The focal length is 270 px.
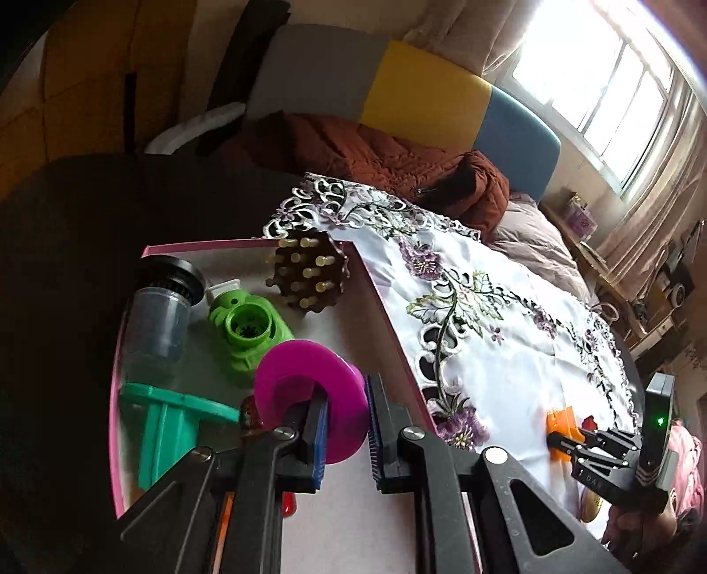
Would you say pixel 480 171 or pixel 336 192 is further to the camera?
pixel 480 171

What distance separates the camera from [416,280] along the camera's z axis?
0.984 feet

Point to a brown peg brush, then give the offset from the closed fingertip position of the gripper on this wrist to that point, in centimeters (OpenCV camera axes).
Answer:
[310,276], offset (-2.5, -5.7, 5.7)

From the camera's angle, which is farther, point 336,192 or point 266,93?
point 266,93

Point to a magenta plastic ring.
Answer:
(305, 366)

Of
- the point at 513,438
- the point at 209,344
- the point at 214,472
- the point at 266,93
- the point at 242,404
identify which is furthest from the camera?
the point at 266,93

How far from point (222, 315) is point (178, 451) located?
84 mm

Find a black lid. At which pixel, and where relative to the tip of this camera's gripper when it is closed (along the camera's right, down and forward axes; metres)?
[174,274], offset (-0.110, -0.056, 0.017)

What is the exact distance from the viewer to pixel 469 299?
0.304 metres

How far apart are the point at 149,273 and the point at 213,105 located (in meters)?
0.997

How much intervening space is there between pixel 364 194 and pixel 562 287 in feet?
1.851

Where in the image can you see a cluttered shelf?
(642, 302)

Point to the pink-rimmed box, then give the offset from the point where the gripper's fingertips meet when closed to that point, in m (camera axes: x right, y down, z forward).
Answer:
(385, 319), offset (0.029, -0.026, 0.071)

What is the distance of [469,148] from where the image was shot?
72.5 cm

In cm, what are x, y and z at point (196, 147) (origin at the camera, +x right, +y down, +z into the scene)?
(-41.9, -44.9, 57.4)

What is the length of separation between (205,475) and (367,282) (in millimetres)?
189

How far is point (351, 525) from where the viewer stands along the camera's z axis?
127mm

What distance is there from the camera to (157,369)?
0.129m

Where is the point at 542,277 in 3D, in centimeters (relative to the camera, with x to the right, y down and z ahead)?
(47.5, -7.6, 53.4)

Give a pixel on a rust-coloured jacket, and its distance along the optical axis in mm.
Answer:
(398,163), 602 mm

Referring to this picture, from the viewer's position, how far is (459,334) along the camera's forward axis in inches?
10.05

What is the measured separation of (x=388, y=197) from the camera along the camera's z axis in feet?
1.224

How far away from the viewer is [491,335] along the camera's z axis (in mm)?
277
